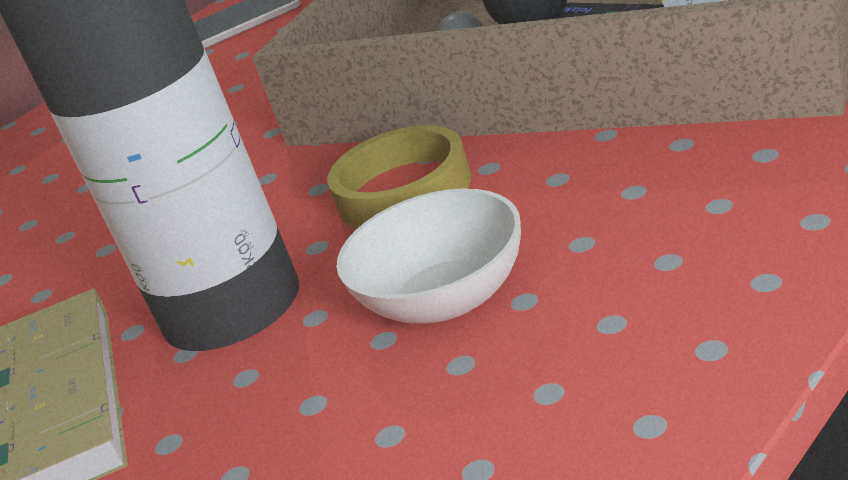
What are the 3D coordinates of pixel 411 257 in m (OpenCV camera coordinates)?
(-0.007, 0.010, 0.648)

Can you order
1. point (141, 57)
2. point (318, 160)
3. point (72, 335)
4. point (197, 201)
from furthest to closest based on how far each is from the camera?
point (318, 160), point (72, 335), point (197, 201), point (141, 57)

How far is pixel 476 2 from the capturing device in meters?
0.99

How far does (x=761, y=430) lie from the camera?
0.47 metres

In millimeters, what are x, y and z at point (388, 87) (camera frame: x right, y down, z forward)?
(-25, -107, 783)

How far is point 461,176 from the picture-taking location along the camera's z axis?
27.99 inches

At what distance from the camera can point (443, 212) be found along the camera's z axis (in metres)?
0.65

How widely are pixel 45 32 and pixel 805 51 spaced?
16.53 inches

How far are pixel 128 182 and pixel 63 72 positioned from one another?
0.216 feet

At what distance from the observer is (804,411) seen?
48.5 centimetres

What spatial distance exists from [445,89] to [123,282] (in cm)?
25.2

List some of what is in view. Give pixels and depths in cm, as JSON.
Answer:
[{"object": "bowl", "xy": [432, 255], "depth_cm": 64.8}]

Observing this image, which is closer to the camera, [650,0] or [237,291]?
[237,291]

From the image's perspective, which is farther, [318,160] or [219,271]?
[318,160]

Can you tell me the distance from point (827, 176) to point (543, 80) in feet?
0.65

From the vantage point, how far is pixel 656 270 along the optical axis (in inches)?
23.17

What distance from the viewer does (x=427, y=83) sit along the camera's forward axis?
2.520 feet

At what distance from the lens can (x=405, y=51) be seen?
2.493ft
